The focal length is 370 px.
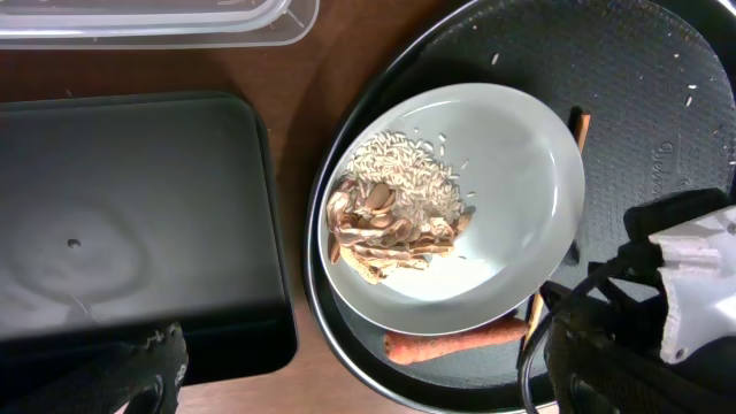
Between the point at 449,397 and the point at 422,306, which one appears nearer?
the point at 422,306

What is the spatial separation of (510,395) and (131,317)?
331mm

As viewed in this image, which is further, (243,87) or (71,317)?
(71,317)

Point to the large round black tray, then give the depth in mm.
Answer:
[644,104], 259 mm

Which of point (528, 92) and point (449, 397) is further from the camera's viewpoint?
point (449, 397)

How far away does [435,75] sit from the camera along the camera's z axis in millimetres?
226

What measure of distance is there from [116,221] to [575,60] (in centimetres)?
30.8

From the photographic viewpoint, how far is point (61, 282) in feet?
0.792

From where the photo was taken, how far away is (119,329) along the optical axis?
261 mm

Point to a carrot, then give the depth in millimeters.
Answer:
(453, 343), 296 millimeters

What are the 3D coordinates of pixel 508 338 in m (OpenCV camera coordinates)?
(0.116, 0.110, 0.313)

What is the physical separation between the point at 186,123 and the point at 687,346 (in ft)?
0.974

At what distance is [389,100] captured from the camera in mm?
224

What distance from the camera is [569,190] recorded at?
0.264 m

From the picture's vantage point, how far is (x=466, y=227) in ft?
0.883

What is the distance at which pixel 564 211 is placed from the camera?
0.893 ft

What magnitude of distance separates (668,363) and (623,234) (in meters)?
0.135

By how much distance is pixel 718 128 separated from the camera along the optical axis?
27.5 centimetres

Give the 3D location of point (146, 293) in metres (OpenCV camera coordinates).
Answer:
(-0.153, 0.059, 0.254)
